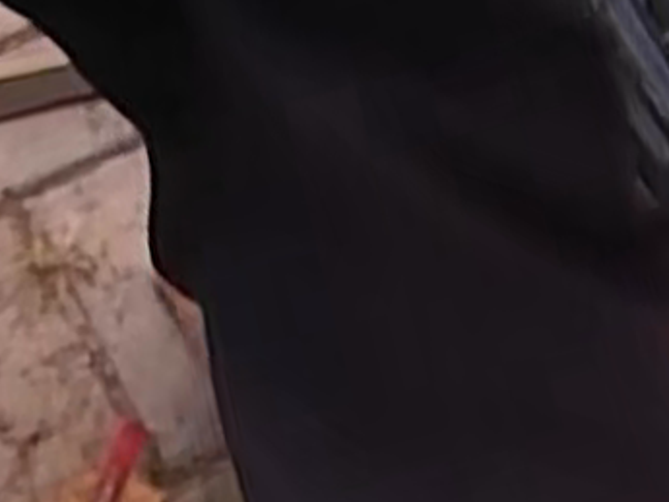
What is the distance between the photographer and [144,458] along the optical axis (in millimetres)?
855

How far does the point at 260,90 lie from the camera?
31.2 centimetres

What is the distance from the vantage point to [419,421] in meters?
0.30

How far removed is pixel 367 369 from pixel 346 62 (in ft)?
0.20

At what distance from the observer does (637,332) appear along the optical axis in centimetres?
29.5

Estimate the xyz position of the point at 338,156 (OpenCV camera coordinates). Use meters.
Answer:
(0.001, -0.020, 0.302)

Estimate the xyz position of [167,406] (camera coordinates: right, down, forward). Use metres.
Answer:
(-0.098, 0.091, 0.868)

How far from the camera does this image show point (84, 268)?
892 mm

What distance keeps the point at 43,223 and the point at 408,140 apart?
0.63 meters

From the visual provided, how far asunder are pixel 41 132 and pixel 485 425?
0.67 metres

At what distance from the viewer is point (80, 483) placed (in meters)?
0.85

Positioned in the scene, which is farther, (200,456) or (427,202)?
(200,456)

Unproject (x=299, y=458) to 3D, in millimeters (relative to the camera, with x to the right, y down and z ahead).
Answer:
(-7, 43, 312)

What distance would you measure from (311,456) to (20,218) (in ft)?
2.05

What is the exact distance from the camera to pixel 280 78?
307 mm

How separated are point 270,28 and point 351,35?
0.068 ft

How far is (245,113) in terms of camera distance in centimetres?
31.8

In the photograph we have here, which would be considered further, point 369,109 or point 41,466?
point 41,466

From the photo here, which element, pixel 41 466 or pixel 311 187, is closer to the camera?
pixel 311 187

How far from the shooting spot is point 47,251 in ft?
2.92

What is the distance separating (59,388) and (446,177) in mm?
608
